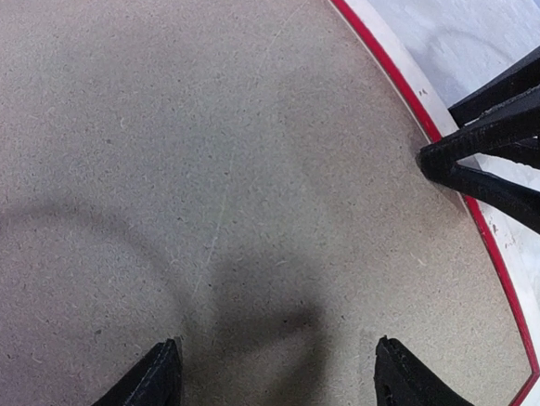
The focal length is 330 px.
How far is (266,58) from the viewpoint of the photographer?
13.2 cm

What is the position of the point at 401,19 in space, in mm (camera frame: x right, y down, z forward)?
(85, -118, 177)

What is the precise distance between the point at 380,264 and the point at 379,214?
0.80 inches

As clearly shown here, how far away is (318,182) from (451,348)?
9.9 cm

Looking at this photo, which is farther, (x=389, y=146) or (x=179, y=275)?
(x=389, y=146)

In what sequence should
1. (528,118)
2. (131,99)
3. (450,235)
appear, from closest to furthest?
1. (528,118)
2. (131,99)
3. (450,235)

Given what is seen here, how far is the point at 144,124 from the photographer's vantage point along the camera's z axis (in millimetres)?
113

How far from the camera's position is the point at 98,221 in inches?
4.01

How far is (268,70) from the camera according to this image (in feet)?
0.428

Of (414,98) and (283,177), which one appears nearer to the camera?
(283,177)

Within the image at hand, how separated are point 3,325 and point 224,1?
16.5cm

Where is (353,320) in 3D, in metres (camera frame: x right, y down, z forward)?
(0.032, 0.044, 0.116)

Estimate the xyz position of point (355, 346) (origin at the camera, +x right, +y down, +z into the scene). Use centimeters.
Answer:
(3.3, 5.5, 11.4)

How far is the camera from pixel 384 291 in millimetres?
122

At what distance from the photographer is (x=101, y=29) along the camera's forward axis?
116 mm

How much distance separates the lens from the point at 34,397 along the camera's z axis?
8.2 centimetres

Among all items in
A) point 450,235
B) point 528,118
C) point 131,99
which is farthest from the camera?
point 450,235

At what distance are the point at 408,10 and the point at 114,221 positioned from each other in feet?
0.708

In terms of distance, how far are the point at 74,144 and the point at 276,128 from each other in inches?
3.06

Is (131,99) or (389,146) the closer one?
(131,99)

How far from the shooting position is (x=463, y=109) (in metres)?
0.145

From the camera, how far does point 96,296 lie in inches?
3.80

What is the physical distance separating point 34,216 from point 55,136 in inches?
1.20
